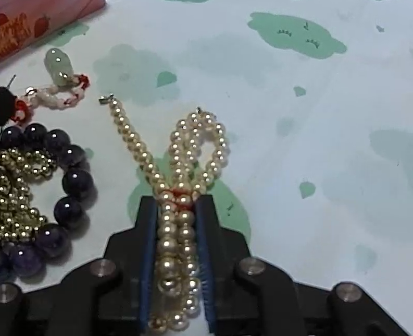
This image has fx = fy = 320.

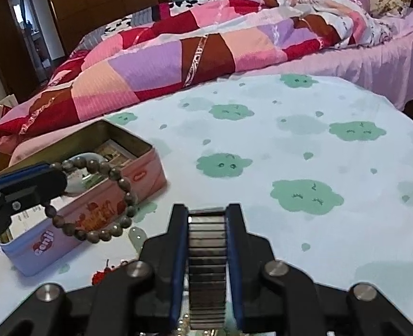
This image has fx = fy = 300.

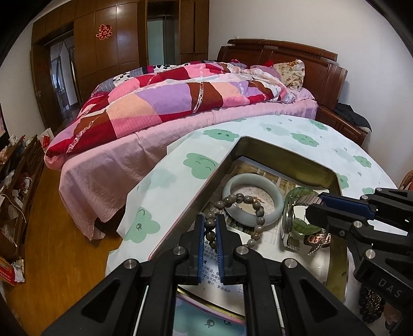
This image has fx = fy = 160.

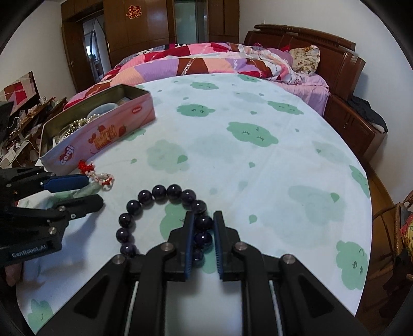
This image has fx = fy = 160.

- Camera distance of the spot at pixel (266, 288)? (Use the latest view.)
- approximately 4.7 centimetres
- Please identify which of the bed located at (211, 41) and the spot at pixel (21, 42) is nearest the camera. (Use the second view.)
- the bed located at (211, 41)
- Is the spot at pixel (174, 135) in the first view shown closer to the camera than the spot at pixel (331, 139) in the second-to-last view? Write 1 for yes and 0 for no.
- 1
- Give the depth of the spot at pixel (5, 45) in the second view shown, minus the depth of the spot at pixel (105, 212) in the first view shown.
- 265.2 centimetres
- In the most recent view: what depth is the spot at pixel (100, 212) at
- approximately 13.0 centimetres
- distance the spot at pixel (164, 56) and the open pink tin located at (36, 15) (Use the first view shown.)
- approximately 10.4 centimetres
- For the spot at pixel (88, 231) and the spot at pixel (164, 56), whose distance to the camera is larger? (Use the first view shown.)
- the spot at pixel (164, 56)
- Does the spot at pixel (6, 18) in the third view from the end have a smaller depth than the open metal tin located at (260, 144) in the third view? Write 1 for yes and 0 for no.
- 0
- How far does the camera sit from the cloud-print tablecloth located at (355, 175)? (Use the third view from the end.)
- approximately 26.5 centimetres
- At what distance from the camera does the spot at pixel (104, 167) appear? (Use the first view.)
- approximately 14.0 centimetres
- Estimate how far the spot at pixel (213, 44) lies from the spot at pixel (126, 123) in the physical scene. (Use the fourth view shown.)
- approximately 126.7 centimetres
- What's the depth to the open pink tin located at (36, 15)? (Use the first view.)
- approximately 18.6 centimetres
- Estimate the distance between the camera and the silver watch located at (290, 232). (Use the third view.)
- approximately 14.3 centimetres
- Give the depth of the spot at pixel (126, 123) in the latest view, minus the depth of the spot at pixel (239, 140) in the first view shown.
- 5.5 centimetres
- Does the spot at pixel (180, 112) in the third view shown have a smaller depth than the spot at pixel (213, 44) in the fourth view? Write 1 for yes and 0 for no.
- 1
